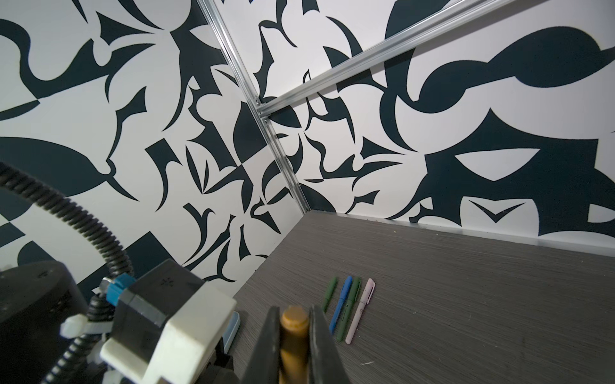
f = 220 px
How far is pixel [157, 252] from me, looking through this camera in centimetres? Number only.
59.5

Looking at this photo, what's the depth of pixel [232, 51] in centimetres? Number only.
68.2

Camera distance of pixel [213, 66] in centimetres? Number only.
67.2

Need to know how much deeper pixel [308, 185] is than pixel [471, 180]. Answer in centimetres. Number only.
38.4

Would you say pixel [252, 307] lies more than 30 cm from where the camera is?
Yes

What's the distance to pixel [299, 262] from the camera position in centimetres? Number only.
65.3

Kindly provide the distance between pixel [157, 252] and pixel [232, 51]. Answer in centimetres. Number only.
61.0

